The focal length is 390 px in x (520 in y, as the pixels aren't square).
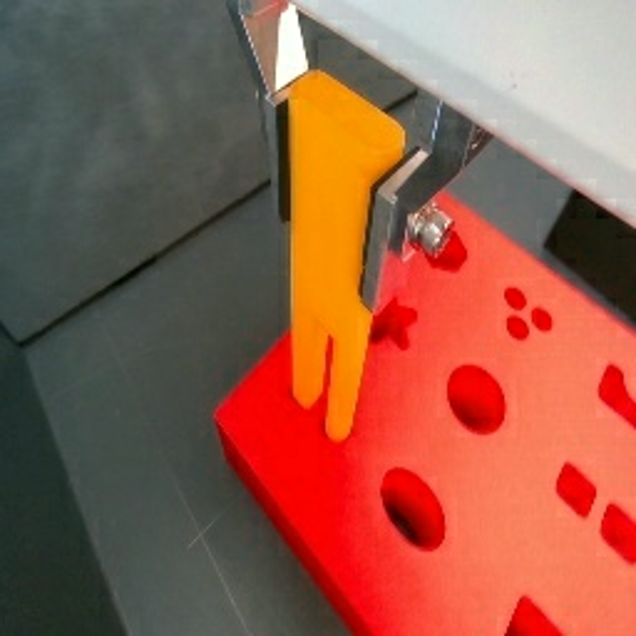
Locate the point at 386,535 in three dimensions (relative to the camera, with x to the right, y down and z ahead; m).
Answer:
(0.039, 0.083, 0.200)

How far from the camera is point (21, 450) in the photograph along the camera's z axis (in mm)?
227

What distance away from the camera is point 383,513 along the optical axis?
20.5cm

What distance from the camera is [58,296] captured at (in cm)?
30.5

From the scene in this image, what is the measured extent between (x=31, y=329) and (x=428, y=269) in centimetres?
30.4

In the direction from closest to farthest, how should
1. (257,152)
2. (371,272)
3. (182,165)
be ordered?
(371,272) → (182,165) → (257,152)

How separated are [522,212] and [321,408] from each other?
291mm

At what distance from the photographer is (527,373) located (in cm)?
24.7

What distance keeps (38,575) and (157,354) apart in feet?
0.450

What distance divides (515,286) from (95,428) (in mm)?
309

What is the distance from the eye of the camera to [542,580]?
0.631 feet

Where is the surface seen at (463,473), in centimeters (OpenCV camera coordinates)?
(8.5, 6.4, 21.6)

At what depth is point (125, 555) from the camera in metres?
0.237

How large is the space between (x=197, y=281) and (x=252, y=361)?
3.11 inches

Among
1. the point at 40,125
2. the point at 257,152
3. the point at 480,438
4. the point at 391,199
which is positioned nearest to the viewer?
the point at 391,199

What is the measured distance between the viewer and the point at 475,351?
0.253m

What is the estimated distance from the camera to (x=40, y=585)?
0.601 ft

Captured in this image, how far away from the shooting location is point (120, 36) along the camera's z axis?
31.3 cm

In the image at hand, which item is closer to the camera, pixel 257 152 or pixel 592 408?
pixel 592 408

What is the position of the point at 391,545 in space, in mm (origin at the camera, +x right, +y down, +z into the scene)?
(41, 86, 198)

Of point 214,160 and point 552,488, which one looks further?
point 214,160

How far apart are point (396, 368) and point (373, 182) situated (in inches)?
5.82
